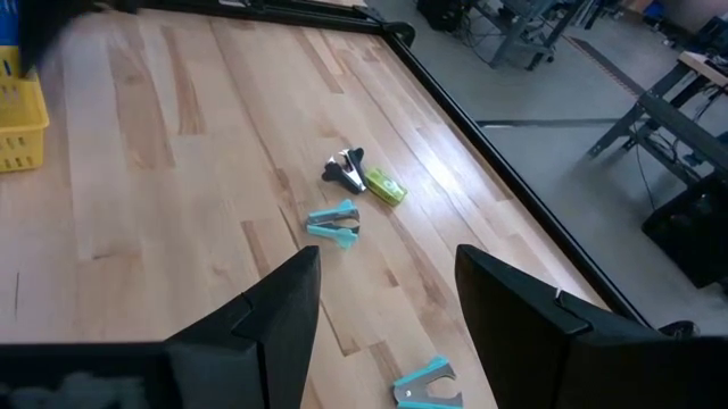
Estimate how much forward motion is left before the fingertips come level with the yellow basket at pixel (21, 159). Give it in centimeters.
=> About 20.7 centimeters.
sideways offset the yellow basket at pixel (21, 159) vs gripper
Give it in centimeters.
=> Looks like 29.9 centimeters left.
